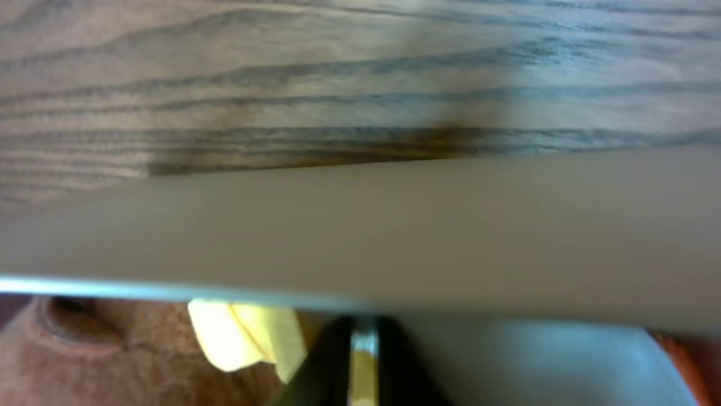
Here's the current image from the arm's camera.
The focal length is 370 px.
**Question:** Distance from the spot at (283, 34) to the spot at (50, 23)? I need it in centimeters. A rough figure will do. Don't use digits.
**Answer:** ten centimetres

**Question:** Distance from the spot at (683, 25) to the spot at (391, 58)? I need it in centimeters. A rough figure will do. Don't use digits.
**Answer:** eight centimetres

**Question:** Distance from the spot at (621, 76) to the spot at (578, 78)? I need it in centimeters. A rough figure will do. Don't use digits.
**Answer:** one centimetre

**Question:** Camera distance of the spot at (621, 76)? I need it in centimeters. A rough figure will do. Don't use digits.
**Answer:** ten centimetres

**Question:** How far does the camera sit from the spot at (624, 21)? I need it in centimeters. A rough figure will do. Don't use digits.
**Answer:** ten centimetres

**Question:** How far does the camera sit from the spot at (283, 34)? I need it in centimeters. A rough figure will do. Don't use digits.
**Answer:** twelve centimetres

